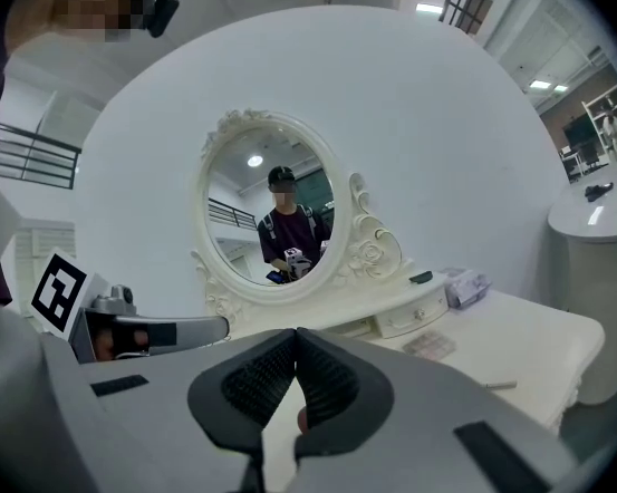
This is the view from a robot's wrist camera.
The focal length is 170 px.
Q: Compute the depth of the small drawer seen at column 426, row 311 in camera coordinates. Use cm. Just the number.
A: 32.6
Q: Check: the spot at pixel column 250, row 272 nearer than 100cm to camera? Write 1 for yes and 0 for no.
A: 1
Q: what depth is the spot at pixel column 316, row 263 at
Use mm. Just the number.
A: 507
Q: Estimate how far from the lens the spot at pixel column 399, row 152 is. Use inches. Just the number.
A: 18.2
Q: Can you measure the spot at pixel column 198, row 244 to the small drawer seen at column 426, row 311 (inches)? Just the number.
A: 27.7
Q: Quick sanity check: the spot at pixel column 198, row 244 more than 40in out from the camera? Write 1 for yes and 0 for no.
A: 0
